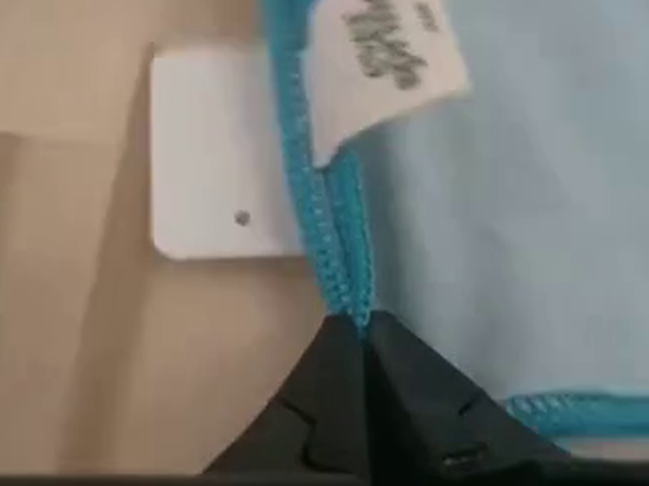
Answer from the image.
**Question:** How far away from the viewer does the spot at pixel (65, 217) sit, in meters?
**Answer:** About 0.121m

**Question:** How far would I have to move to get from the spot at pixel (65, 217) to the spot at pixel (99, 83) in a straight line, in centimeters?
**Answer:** About 2.9cm

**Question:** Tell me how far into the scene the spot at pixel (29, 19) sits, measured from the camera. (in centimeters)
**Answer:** About 12.9cm

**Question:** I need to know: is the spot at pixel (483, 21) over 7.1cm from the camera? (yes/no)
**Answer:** Yes

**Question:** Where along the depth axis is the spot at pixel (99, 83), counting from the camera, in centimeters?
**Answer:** About 12.9cm

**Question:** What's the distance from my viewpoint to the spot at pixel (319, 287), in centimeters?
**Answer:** About 12.5cm

